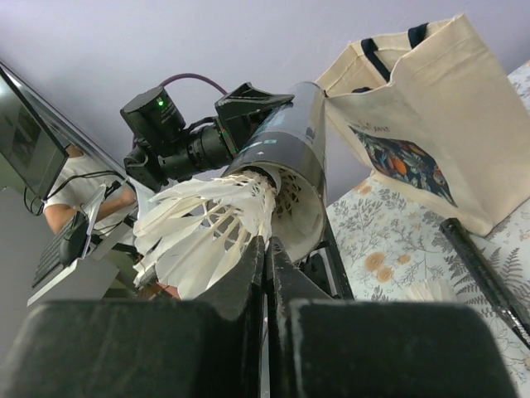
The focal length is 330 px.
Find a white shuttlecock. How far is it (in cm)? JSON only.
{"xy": [427, 290], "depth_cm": 37.6}
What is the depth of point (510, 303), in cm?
33.8
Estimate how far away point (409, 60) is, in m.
0.386
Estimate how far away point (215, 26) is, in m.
0.677
